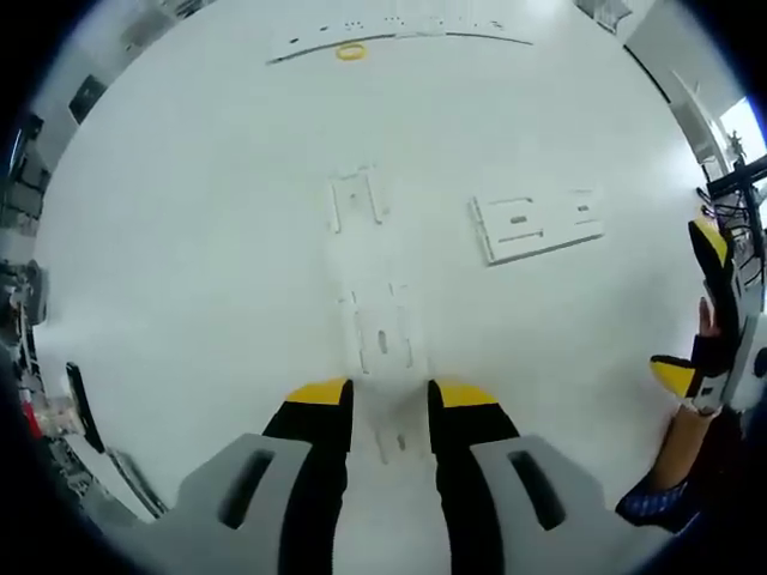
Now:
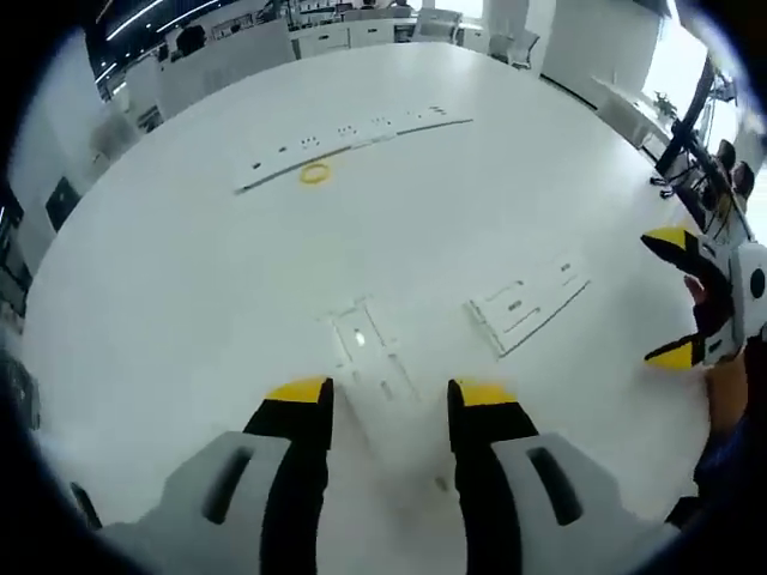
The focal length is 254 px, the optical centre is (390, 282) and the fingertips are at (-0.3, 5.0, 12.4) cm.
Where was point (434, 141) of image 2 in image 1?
[482, 50]
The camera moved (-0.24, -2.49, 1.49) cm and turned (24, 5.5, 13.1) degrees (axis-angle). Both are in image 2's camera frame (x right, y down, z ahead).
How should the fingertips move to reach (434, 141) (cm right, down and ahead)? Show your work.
Same point in image 1: (482, 50)
Lens distortion: too large to triangulate
Depth ≈ 21.6 cm
Right of the camera ≈ 4.2 cm
Down from the camera ≈ -13.6 cm
Offset = (right, down, depth) - fingertips = (4.2, -13.6, 21.6) - (-0.3, 5.0, 12.4) = (4.5, -18.6, 9.2) cm
Between the fingers? no
